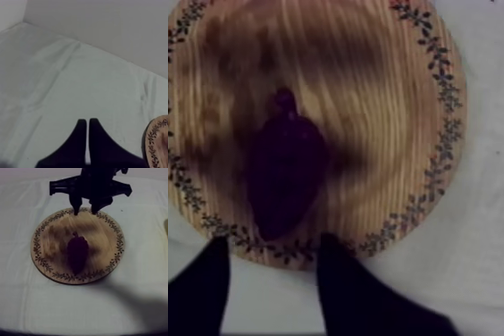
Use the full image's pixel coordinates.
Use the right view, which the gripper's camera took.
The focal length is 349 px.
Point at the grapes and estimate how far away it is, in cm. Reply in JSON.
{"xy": [286, 174], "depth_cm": 27.0}
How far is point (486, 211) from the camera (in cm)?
29.6
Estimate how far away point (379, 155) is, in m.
0.301
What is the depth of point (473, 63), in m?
0.278
